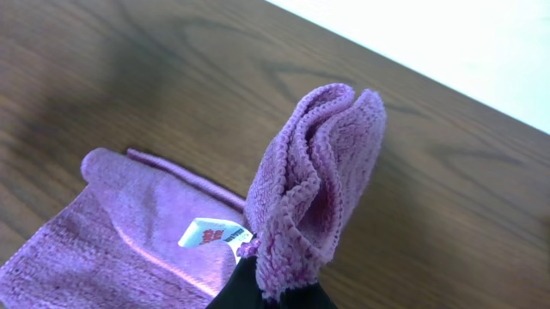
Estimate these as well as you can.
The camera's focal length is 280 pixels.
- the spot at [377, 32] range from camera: 33 cm
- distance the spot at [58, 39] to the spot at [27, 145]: 11 cm
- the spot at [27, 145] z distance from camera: 21 cm
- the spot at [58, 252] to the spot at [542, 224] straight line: 41 cm
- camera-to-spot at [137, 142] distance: 23 cm
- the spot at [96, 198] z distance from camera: 20 cm
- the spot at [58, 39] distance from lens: 26 cm
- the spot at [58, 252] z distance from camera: 18 cm
